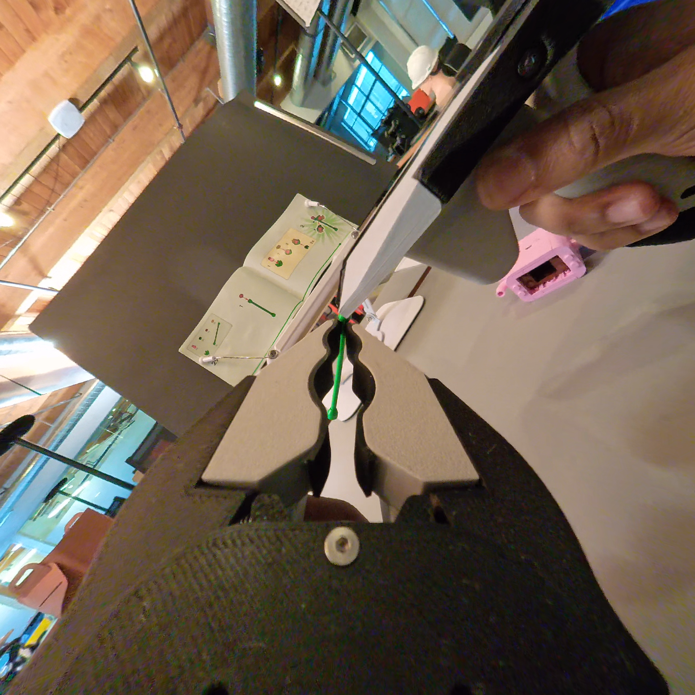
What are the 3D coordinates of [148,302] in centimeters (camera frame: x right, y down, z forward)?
(-25.6, -5.8, 37.5)

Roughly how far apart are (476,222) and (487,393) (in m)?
0.16

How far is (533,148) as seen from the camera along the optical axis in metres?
0.09

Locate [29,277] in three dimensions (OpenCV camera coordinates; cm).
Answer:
(-369.0, -81.8, 338.8)

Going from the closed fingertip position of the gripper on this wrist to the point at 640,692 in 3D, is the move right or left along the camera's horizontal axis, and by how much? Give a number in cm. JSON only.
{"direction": "right", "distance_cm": 3.9}

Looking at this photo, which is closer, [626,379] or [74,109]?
[626,379]

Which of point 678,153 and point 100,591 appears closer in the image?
point 100,591

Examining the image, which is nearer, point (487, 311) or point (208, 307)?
point (487, 311)

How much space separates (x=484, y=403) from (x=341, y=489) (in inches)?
7.25

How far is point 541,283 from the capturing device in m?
0.25

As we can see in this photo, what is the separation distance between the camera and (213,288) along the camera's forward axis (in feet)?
1.24

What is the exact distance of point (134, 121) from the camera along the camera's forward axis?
140.48 inches

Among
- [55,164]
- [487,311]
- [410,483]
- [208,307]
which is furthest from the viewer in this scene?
[55,164]

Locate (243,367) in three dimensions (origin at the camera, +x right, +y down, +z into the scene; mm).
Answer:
(-127, 24, 353)

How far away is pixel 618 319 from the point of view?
18.3 cm

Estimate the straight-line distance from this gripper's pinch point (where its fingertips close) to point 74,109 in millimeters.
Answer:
3756

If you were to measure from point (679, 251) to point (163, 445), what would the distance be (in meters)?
2.81

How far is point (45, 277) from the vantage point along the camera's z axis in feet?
11.34

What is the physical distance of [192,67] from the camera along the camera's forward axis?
3748 mm

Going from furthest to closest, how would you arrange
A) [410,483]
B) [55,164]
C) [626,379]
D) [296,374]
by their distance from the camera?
1. [55,164]
2. [626,379]
3. [296,374]
4. [410,483]

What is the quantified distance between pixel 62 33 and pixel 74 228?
6.102 ft

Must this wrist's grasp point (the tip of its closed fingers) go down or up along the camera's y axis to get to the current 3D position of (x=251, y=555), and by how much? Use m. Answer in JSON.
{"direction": "down", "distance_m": 0.049}

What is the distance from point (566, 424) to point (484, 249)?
125mm

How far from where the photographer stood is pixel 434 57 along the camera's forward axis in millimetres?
2193

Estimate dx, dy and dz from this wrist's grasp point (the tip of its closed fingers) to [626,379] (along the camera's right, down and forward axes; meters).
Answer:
(0.153, 0.032, 0.008)

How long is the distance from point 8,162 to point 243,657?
385.1 cm

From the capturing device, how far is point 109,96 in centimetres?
315.1
